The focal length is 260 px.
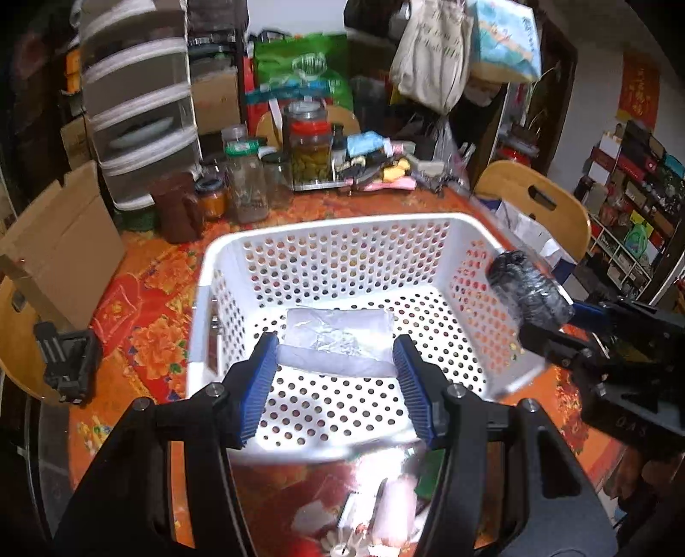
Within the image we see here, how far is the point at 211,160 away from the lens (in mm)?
457

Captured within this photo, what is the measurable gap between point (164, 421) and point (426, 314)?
326 millimetres

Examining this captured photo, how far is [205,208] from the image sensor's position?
450 millimetres

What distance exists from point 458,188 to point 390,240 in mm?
467

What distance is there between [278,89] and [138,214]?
67.9 cm

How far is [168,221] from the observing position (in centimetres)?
39.8

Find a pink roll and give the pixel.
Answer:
(394, 506)

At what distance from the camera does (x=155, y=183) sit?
0.383 meters

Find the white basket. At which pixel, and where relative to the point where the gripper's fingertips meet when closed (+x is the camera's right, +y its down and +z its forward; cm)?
(343, 240), offset (0.8, -6.7, 15.7)

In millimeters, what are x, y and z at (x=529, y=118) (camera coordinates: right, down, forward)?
(1608, -1257, 1465)

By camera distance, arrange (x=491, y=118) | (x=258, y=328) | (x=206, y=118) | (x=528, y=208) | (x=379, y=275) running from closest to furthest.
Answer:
(x=258, y=328) < (x=379, y=275) < (x=528, y=208) < (x=206, y=118) < (x=491, y=118)

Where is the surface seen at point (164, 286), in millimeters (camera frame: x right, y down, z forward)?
(-275, 26, 357)

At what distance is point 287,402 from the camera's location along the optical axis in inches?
9.66

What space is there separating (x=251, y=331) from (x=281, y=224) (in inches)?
9.54

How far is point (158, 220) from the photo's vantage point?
454 mm

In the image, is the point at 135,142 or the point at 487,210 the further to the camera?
the point at 487,210

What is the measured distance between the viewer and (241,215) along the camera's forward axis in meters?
0.458

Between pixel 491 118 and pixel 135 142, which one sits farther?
pixel 491 118

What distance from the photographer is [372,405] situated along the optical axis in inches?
9.70
